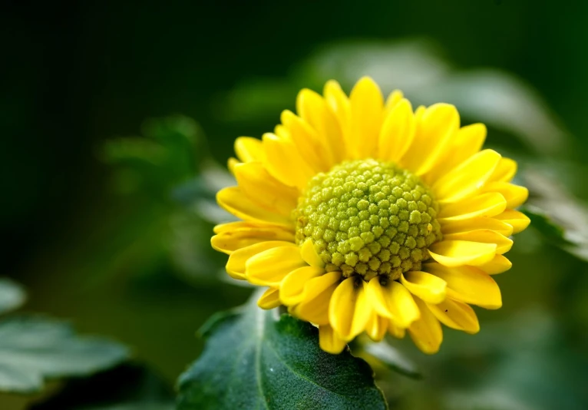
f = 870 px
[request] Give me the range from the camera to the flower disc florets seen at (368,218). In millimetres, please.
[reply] Approximately 99 millimetres.
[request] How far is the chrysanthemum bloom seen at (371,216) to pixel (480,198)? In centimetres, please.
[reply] Approximately 1.2 centimetres.
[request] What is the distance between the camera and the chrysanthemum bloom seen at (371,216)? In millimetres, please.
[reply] Approximately 99 millimetres.
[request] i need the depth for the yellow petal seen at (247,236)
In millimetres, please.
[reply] Approximately 101 millimetres.
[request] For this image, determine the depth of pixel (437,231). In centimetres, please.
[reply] Approximately 10.0 centimetres.
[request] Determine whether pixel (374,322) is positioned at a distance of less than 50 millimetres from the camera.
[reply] No.
